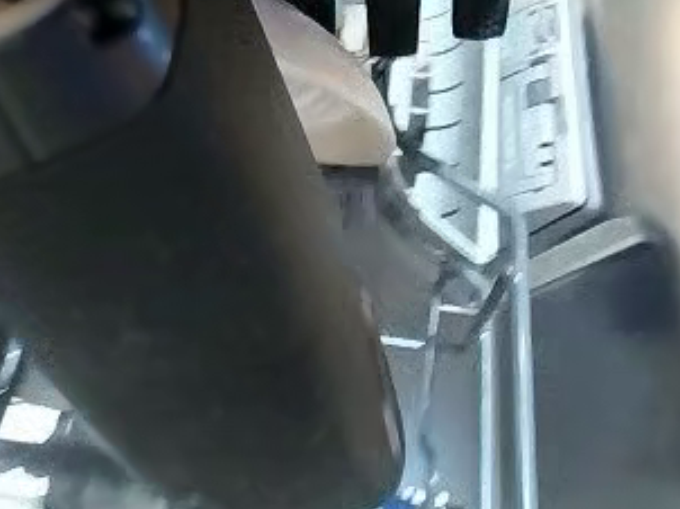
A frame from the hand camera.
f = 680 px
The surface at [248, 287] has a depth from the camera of 6.8 cm.
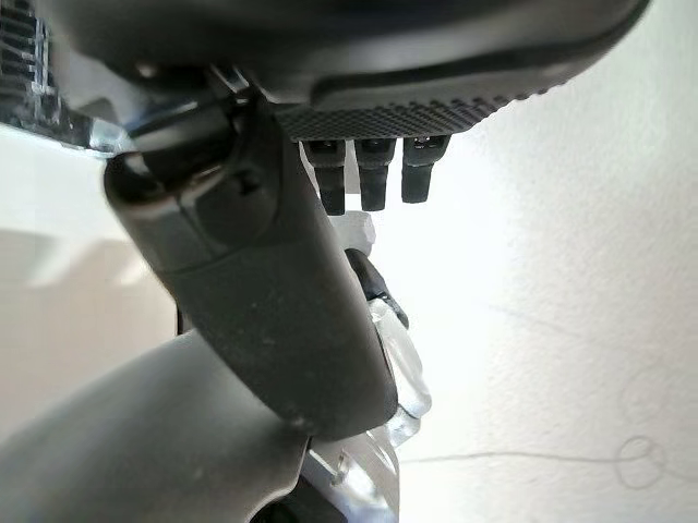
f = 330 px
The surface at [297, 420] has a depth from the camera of 8.5 cm.
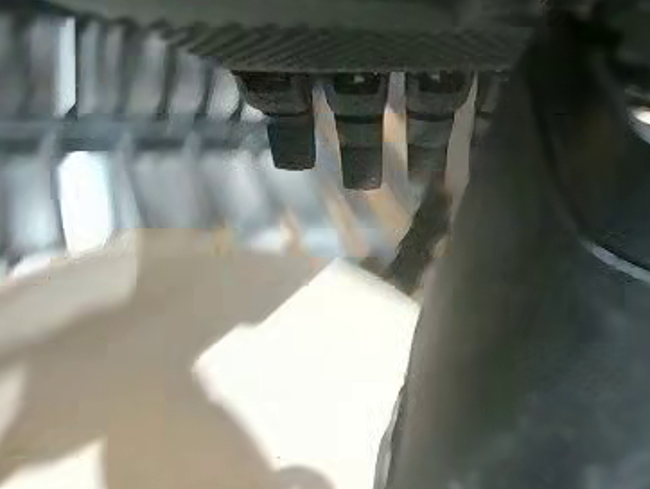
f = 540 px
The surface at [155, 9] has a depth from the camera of 6.1 cm.
